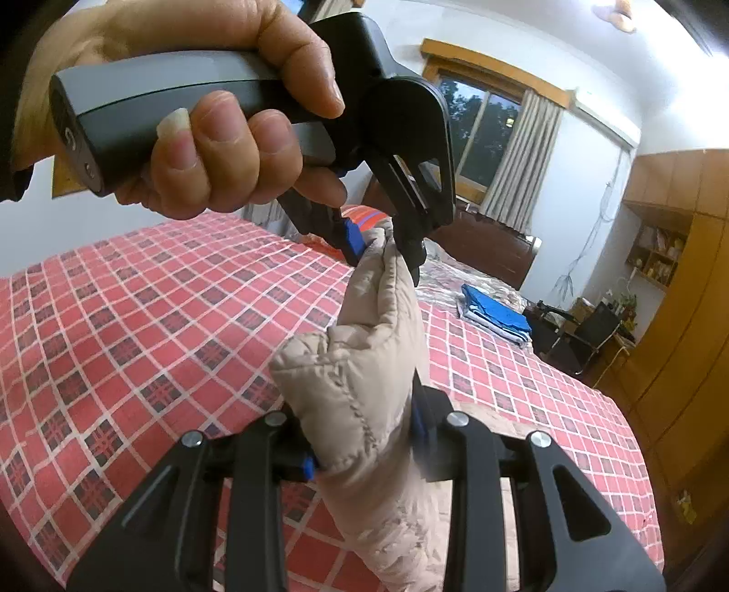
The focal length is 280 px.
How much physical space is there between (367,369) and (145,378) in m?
0.30

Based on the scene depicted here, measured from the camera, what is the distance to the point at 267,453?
6.1 centimetres

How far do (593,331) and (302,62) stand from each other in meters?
2.52

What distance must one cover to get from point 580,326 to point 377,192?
7.655 ft

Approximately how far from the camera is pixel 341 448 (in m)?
0.07

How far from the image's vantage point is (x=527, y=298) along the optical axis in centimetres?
251.1

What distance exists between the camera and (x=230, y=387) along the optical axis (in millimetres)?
282

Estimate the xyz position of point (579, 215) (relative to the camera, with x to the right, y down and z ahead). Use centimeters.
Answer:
(212.9, -83.5, 210.4)

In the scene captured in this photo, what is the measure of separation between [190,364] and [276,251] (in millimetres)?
420

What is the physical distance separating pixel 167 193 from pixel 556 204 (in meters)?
2.98

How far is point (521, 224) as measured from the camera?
228.5 centimetres

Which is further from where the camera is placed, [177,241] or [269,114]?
[177,241]

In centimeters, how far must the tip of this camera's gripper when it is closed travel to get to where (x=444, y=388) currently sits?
32.5

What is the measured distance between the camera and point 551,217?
2.22m

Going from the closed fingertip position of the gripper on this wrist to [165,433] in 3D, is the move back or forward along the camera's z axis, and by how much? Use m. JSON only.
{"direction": "forward", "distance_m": 0.069}

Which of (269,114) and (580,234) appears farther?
(580,234)

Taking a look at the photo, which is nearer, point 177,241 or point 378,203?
point 177,241

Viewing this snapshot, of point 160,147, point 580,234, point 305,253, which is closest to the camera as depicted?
point 160,147

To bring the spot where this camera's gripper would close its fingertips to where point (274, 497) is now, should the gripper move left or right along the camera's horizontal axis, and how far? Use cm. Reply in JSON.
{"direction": "left", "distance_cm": 2.2}

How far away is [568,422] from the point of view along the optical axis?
0.41 meters

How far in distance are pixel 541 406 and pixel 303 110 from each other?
0.58 metres

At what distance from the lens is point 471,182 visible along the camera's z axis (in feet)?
7.99

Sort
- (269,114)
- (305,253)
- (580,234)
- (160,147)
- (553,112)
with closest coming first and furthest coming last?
(160,147) < (269,114) < (305,253) < (553,112) < (580,234)

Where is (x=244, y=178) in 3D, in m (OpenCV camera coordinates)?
(-0.037, -0.037, 0.075)

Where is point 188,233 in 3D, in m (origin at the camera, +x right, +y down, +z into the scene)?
(-0.445, -0.164, 0.588)

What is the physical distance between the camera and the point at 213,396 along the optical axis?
26.2cm

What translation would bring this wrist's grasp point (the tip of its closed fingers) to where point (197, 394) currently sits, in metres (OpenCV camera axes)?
(-0.187, 0.068, 0.126)
